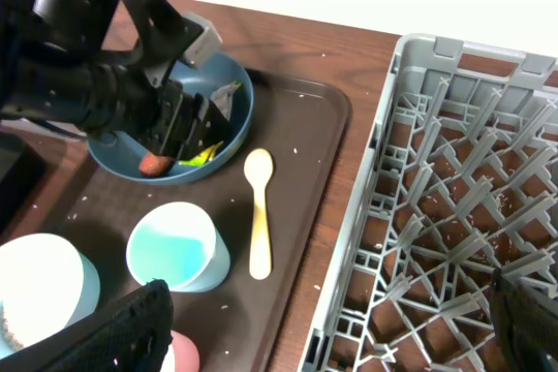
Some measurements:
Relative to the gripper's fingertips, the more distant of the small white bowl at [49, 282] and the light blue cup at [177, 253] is the small white bowl.
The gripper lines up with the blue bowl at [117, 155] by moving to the left.
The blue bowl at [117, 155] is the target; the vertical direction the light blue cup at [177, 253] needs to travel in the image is up.
